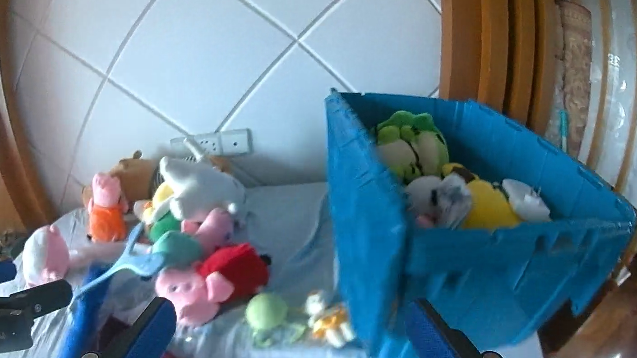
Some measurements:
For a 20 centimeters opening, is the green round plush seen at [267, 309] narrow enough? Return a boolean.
true
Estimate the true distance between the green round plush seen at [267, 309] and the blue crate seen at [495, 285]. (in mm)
Close to 333 millimeters.
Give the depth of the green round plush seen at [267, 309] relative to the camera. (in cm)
That's 43.1 centimeters.
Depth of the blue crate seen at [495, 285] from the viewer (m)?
Approximately 0.207 meters.
